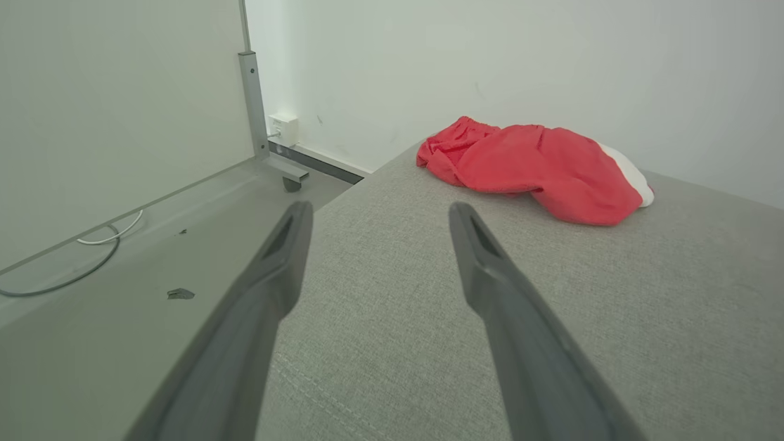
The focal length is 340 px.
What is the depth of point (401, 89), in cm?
83.0
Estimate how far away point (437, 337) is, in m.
0.244
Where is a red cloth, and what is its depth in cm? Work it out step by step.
Pixel: (519, 158)
Edge pixels: (437, 133), (642, 199)
Apparent span = sqrt((642 - 437)**2 + (199 - 133)**2) = 215 px
True span ~ 23.8 cm
Depth = focal length * true span / apparent span = 340 * 23.8 / 215 = 37.6 cm
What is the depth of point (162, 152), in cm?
81.3
